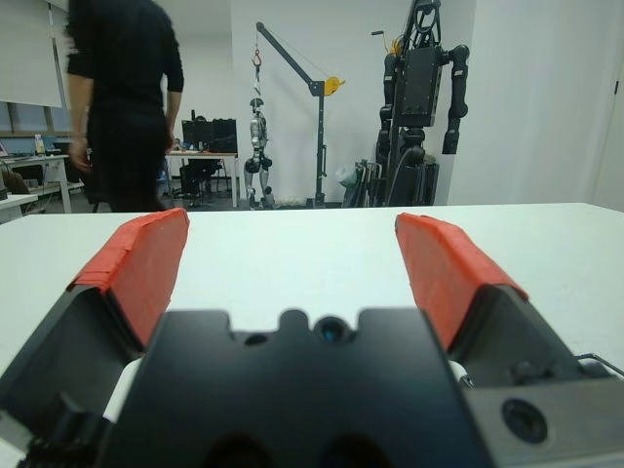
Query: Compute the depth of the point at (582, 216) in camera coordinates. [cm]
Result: around 62.5 centimeters
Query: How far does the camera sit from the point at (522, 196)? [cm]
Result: around 201.9 centimeters
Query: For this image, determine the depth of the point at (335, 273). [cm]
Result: around 35.4 centimeters
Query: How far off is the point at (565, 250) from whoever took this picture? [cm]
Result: around 43.0 centimeters
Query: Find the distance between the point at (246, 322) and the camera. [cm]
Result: around 25.9 centimeters
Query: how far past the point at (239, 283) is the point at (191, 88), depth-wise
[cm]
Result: around 334.5 centimeters
